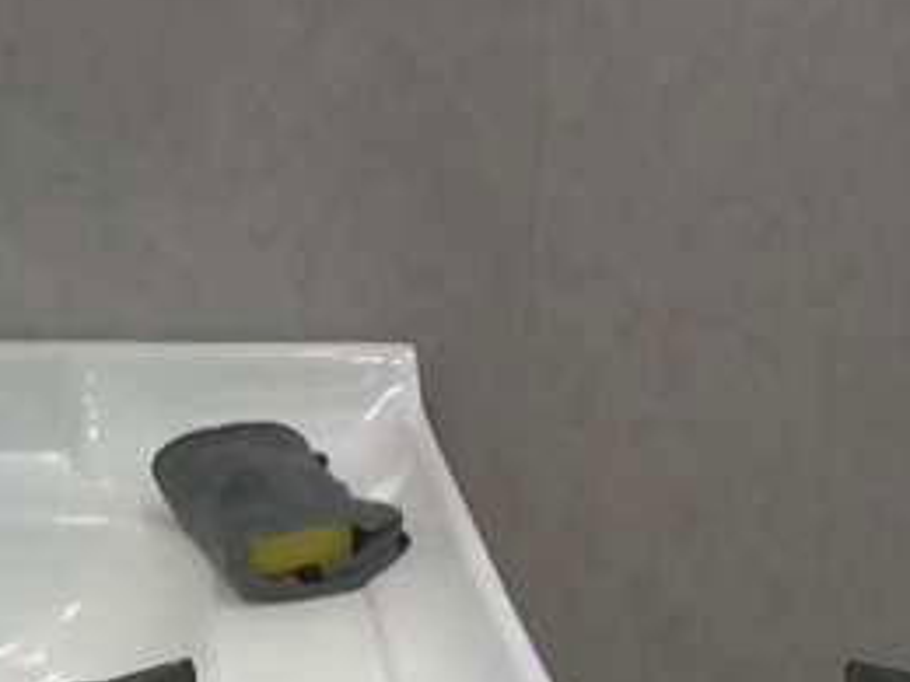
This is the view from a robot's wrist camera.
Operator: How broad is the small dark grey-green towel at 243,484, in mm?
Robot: 83 mm wide.
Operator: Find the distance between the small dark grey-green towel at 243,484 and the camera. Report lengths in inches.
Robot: Roughly 29.1 in.
